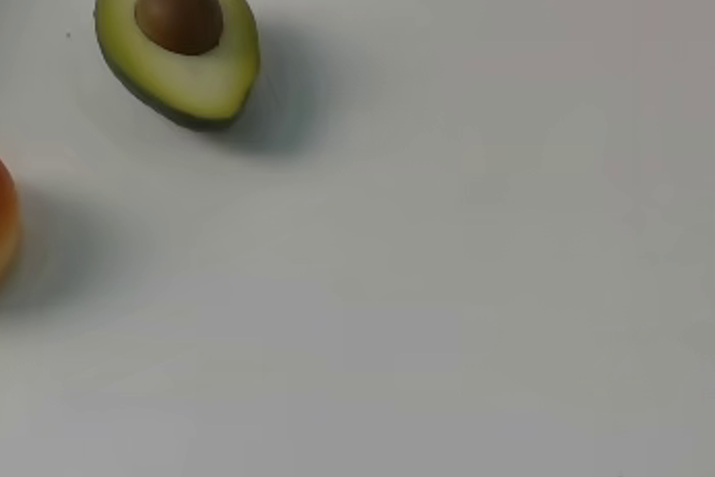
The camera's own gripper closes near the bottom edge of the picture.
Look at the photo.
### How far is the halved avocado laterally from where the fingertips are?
Left: 48 millimeters

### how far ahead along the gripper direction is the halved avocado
~326 millimeters

